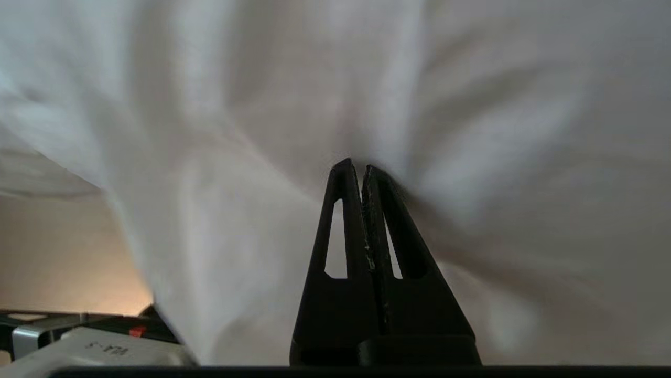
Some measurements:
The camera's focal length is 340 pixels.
Query: how far away is the spot at (27, 180) from the camera in this shot
Result: 15.8 in.
Query: Checking: how far is the spot at (101, 210) from the spot at (27, 180)?
Result: 32.8 in.
Query: Can you tell how far the spot at (101, 210) is from the camera?
Result: 44.1 in.
